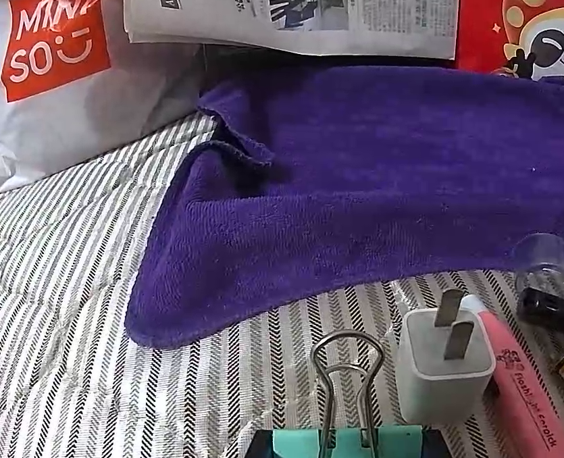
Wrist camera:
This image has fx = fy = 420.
* **pink tube position in the image:** [535, 409]
* **purple towel position in the image:** [419, 194]
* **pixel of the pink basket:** Pink basket not visible.
* **white charger plug pixel:** [443, 371]
* **striped bedspread position in the image:** [35, 382]
